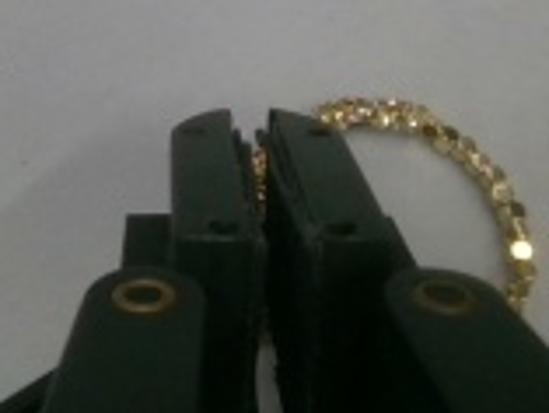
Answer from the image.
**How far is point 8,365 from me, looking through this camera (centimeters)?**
About 10.1 centimeters from the camera.

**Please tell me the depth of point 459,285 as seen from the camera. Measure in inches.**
Roughly 3.0 inches from the viewpoint.

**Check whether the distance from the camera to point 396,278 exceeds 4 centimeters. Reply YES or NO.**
YES

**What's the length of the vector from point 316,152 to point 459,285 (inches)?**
roughly 0.9 inches

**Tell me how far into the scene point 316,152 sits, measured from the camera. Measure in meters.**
About 0.090 meters.

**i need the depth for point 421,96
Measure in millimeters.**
125 millimeters from the camera.

